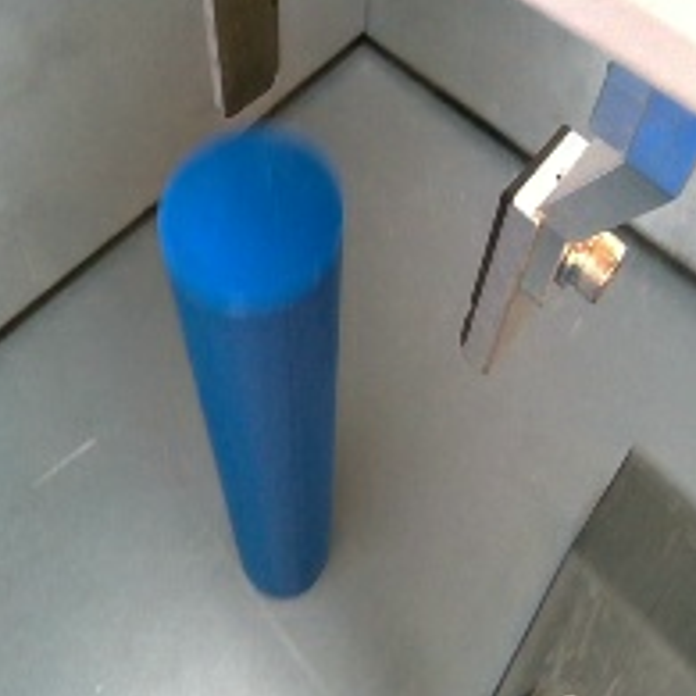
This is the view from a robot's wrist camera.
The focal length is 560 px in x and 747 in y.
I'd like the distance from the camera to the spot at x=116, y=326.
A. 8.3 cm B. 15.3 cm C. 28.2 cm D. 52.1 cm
C
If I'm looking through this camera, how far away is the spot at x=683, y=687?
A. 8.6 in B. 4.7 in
A
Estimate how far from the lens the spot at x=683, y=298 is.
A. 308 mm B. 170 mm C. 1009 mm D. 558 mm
A
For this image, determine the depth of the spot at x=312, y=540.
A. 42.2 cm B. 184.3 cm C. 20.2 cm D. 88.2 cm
C
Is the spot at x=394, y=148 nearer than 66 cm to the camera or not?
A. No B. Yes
B
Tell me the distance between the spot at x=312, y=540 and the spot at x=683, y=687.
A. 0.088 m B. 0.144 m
B
